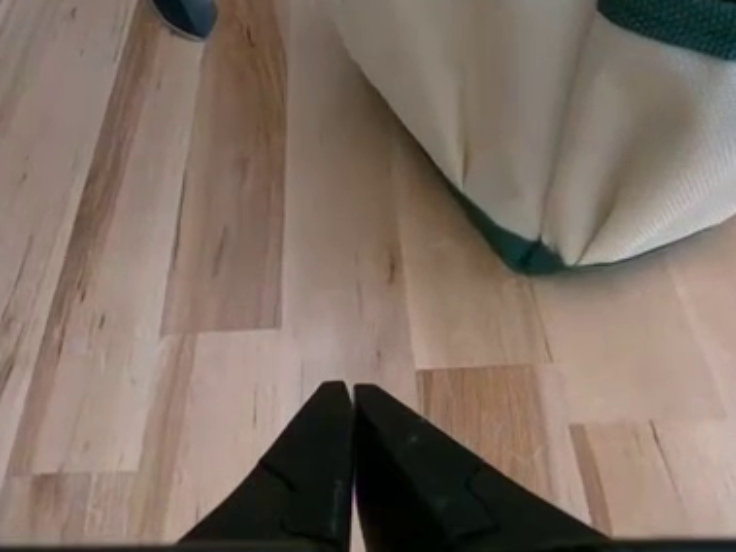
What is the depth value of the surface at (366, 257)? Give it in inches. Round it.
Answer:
9
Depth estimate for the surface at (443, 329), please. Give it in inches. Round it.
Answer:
8
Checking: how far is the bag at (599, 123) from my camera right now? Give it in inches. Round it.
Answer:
7
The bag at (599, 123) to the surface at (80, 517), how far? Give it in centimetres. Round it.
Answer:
19
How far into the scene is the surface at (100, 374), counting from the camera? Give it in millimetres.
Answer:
206
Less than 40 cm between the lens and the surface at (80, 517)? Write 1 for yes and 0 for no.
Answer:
1
